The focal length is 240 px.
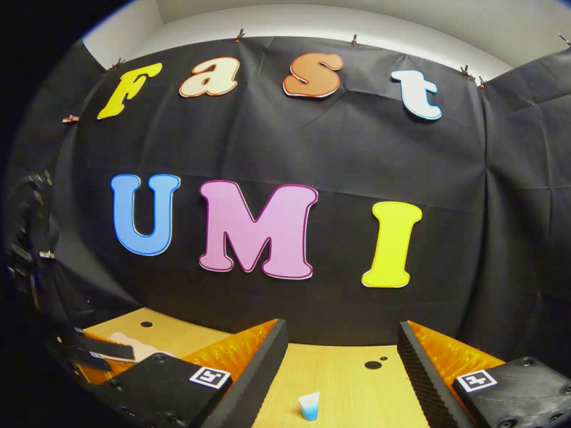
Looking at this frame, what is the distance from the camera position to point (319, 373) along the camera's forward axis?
0.556 metres

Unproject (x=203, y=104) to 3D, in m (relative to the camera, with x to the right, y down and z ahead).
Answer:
(-0.328, -0.446, 0.737)

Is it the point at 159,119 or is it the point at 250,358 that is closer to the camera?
the point at 250,358

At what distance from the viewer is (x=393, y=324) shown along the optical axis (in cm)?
66.9

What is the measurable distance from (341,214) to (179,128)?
666mm

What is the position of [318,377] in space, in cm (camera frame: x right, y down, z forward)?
(6.1, 55.1, 53.3)

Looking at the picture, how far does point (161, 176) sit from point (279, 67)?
611 mm

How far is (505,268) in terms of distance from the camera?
51.1 cm

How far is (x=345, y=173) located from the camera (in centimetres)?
68.2

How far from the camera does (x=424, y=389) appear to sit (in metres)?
0.061

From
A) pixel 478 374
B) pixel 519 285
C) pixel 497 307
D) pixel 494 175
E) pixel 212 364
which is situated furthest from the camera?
pixel 494 175

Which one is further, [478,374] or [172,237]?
[172,237]

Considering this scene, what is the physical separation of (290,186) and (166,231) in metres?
0.462

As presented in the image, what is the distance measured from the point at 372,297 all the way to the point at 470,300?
1.385 ft

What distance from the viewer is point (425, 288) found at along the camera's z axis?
0.651 meters

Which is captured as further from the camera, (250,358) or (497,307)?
(497,307)

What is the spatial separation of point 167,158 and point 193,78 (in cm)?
39.6

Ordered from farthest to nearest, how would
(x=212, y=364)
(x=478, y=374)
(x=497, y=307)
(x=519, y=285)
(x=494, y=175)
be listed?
(x=494, y=175)
(x=497, y=307)
(x=519, y=285)
(x=212, y=364)
(x=478, y=374)

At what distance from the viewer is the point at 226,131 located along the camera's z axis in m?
0.726

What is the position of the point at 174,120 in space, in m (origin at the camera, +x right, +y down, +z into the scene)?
(-0.434, -0.379, 0.734)

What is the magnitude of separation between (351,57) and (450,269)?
3.317ft

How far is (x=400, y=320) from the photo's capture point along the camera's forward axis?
0.664m

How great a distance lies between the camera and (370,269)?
673 mm
